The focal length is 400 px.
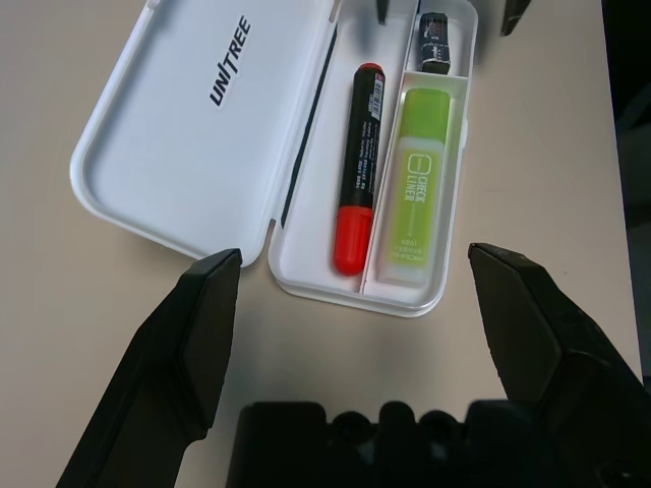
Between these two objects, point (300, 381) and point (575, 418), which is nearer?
point (575, 418)

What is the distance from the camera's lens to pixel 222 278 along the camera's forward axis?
0.344 feet

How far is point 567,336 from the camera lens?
7.8cm

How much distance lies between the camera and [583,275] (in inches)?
7.69

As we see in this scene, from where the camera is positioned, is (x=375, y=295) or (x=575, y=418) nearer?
(x=575, y=418)

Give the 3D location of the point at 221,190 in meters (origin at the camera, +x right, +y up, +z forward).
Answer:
(-0.049, 0.025, 0.187)

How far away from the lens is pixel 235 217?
19.2 cm

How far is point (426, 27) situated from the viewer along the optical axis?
24.5 cm

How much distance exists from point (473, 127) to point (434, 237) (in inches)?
2.92

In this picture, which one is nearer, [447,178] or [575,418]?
[575,418]

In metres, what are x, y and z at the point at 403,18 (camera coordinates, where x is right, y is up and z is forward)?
(0.050, 0.147, 0.260)

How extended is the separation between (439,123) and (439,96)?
0.73 inches

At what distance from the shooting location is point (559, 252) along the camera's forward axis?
0.200 m

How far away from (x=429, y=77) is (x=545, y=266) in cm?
12.3

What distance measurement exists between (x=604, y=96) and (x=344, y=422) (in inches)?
10.08

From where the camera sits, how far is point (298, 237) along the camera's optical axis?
207 mm

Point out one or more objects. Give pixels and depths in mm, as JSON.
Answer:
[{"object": "light-green stick", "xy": [417, 182], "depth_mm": 206}, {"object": "red marker", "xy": [358, 168], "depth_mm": 208}, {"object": "pencil case", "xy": [203, 113], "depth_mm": 184}]

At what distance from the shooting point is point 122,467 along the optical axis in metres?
0.064
